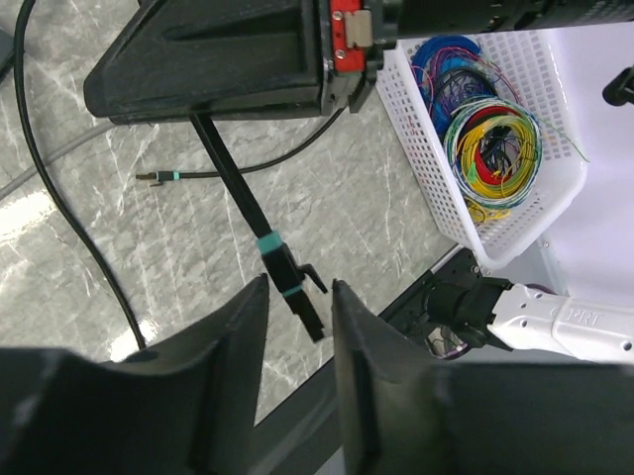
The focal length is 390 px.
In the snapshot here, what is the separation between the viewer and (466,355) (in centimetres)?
62.9

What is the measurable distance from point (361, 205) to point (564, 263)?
0.481 meters

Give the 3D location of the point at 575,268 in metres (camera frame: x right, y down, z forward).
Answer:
(0.495, 0.055, 0.733)

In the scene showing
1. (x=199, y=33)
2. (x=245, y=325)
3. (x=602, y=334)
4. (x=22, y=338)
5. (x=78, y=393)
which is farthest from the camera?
(x=22, y=338)

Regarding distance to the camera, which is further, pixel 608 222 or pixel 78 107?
pixel 608 222

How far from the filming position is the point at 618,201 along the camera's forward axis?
0.595 m

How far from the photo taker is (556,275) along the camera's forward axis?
745 mm

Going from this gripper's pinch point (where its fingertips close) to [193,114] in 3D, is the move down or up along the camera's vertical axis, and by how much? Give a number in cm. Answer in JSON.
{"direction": "up", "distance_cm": 6.2}

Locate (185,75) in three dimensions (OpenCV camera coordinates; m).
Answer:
(-0.042, -0.053, 0.124)

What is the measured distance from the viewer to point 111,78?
0.410ft

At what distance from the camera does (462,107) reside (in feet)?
1.796

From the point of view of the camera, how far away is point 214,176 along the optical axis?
435 millimetres

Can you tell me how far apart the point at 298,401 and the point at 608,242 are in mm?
577

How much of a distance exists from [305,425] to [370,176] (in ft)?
1.136

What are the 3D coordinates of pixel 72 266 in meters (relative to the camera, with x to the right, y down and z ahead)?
(-0.241, 0.027, 0.381)

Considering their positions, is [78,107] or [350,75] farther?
[78,107]

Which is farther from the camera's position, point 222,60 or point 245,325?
point 222,60

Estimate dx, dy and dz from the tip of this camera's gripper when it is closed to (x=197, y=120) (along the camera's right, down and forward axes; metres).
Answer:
(-0.035, -0.060, -0.014)

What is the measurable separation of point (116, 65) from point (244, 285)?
35.7cm

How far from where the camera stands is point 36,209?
36.4 centimetres

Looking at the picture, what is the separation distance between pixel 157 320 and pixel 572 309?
0.428m

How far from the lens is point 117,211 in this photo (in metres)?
0.395

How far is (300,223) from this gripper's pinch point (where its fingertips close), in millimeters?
344

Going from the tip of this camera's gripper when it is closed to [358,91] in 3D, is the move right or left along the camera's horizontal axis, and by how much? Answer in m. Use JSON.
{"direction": "right", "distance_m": 0.020}

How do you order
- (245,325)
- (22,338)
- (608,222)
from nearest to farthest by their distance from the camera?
(245,325) < (22,338) < (608,222)

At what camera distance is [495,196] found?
1.872 feet

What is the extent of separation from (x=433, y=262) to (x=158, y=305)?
39.7 cm
